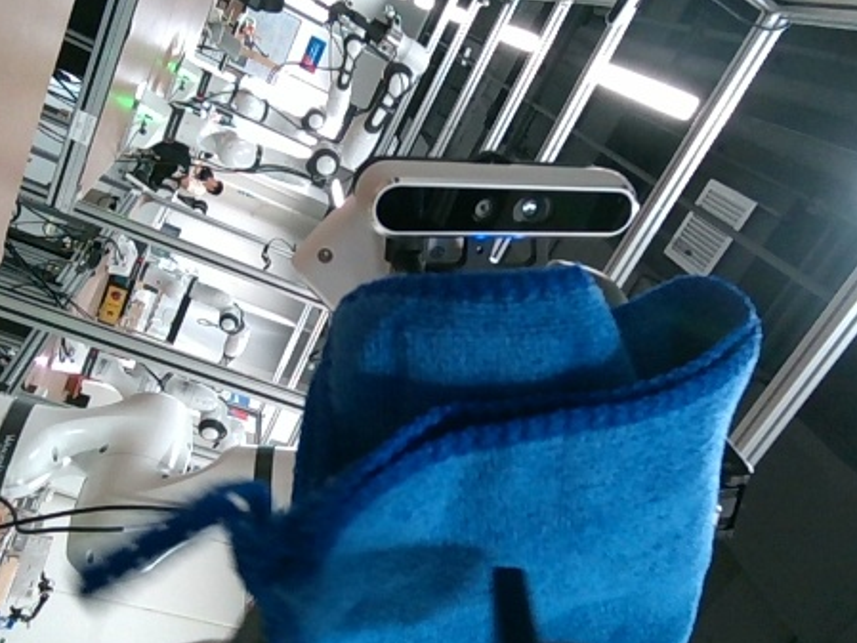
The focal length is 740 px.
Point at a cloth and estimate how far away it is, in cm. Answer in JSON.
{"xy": [499, 420], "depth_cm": 16.0}
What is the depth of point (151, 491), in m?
0.87
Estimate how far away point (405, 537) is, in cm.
16.5
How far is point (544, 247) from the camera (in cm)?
25.3
